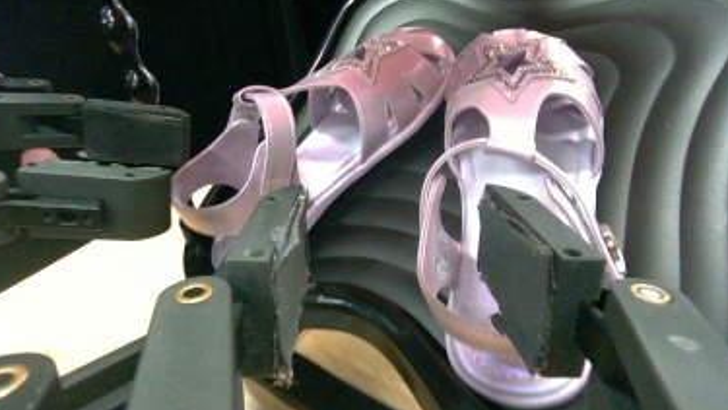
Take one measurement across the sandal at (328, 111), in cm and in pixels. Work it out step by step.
Real size ≈ 15.8 cm
Edge pixels: (194, 231), (420, 29)
Size in the image = √((420 − 194)² + (231 − 29)²) = 303 px
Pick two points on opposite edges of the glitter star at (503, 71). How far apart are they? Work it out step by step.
Real size ≈ 3.6 cm
Edge pixels: (471, 84), (545, 55)
Size in the image = √((545 − 471)² + (84 − 55)²) = 79 px
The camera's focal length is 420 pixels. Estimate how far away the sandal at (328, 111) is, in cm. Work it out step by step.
Depth = focal length × real size / size in the image = 420 × 15.8 / 303 = 21.9 cm
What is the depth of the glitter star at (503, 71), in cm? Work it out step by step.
Depth = focal length × real size / size in the image = 420 × 3.6 / 79 = 19.1 cm
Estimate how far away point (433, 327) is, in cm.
17.6
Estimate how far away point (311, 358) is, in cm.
30.1
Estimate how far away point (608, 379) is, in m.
0.063
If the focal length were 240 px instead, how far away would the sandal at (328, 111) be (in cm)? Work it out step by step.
Depth = focal length × real size / size in the image = 240 × 15.8 / 303 = 12.5 cm
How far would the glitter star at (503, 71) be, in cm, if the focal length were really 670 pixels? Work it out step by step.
Depth = focal length × real size / size in the image = 670 × 3.6 / 79 = 30.5 cm
